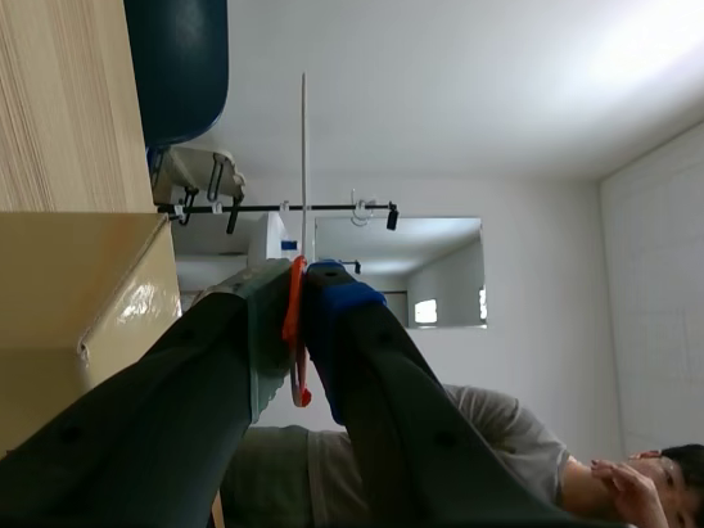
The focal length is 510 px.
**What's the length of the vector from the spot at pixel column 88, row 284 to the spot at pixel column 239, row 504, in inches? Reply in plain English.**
The segment joining the spot at pixel column 88, row 284 and the spot at pixel column 239, row 504 has a length of 39.3 in.

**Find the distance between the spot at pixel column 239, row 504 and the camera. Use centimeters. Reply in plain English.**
In camera coordinates, the spot at pixel column 239, row 504 has a depth of 103.3 cm.

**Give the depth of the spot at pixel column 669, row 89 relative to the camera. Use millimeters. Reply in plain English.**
The range from the camera to the spot at pixel column 669, row 89 is 1766 mm.

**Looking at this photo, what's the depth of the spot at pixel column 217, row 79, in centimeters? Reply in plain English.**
The spot at pixel column 217, row 79 is at a depth of 55.9 cm.

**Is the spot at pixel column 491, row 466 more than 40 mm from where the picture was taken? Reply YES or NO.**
YES

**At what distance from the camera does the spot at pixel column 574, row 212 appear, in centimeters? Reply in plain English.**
Seen from the camera, the spot at pixel column 574, row 212 lies at a depth of 265.9 cm.

